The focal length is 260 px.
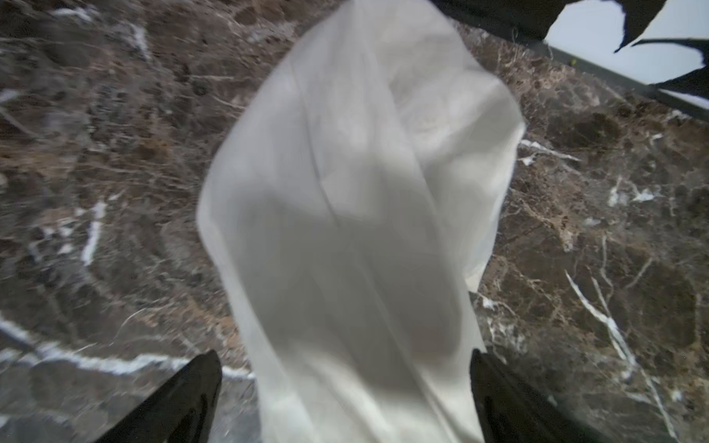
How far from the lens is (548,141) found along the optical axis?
0.222 meters

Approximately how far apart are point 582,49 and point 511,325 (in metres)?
0.262

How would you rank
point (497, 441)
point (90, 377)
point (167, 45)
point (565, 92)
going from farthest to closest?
point (565, 92) → point (167, 45) → point (90, 377) → point (497, 441)

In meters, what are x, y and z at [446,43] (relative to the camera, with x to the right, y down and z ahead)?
(0.037, -0.068, 0.107)

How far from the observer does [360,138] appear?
0.091 metres

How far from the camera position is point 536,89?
22.8cm

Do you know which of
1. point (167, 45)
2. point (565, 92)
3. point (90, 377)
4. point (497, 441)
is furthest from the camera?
point (565, 92)

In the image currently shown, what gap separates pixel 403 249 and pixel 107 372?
193 mm

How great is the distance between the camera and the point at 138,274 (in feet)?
0.536

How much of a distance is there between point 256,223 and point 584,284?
0.241 m

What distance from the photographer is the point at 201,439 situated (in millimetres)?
83

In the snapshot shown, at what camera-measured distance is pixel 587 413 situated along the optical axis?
19.3cm

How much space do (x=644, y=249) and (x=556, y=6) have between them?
20.5 centimetres

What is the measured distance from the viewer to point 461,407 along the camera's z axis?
0.110m

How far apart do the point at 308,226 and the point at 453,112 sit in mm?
69

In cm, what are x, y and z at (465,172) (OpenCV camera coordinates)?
(4.1, -1.7, 9.9)

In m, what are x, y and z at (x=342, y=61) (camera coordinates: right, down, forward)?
(-0.004, -0.052, 0.090)

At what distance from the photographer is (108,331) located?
0.514ft

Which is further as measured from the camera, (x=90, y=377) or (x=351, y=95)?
(x=90, y=377)

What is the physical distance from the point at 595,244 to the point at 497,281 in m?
0.089

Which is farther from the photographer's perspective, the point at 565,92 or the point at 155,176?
the point at 565,92

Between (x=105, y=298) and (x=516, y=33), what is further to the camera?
(x=516, y=33)

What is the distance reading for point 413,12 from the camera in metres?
0.104
